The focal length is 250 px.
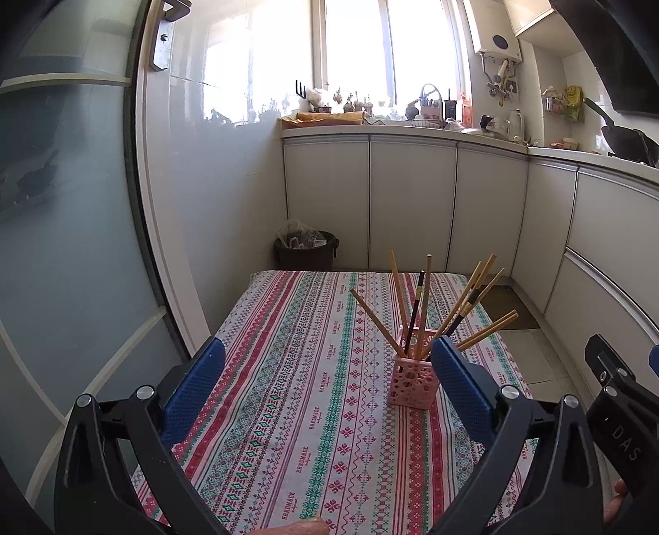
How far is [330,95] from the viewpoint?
141.3 centimetres

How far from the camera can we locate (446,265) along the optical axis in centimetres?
119.3

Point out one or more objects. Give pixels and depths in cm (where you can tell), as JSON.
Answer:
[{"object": "bright window", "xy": [391, 45]}, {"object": "pink perforated holder", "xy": [413, 381], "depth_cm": 30.3}, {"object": "dark waste bin", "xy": [307, 251], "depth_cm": 98.8}]

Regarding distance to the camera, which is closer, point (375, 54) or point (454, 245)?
point (454, 245)

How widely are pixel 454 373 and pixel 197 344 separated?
459mm

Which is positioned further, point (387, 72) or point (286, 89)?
point (387, 72)

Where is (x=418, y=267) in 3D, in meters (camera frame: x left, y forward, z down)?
(-0.447, 1.229, -0.010)

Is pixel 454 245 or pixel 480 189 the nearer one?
pixel 480 189

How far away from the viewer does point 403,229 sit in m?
1.154

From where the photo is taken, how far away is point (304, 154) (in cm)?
108.0

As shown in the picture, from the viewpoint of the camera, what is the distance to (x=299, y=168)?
1117 mm

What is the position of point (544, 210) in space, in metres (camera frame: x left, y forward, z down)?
(-0.948, 0.798, -0.260)

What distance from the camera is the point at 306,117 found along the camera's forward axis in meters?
1.212

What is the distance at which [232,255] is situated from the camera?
30.01 inches

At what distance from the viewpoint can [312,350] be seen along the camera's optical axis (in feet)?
1.491

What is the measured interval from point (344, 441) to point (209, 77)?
2.845ft

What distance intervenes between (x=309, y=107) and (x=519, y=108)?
4.810 feet

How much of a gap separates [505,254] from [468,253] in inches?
8.75
